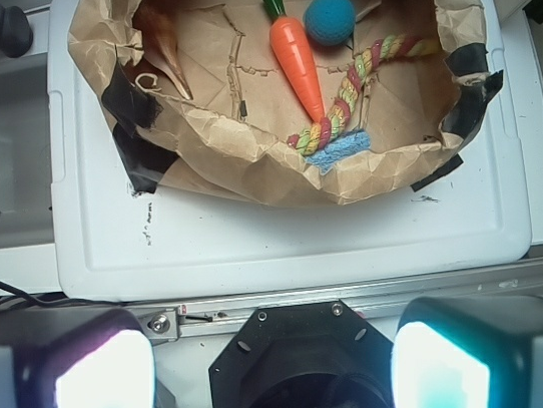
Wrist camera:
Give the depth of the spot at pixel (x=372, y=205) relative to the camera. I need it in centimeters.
29.1 centimeters.
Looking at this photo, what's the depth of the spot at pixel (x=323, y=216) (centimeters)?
Looks like 29.0 centimeters.
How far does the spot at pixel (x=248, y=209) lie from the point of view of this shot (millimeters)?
The camera is 289 millimeters from the spot at pixel (x=248, y=209).
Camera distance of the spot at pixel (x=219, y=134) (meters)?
The depth is 0.180 meters.
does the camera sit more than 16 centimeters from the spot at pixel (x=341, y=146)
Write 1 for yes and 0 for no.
1
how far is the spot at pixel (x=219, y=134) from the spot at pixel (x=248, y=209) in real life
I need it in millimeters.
117 millimeters or so.
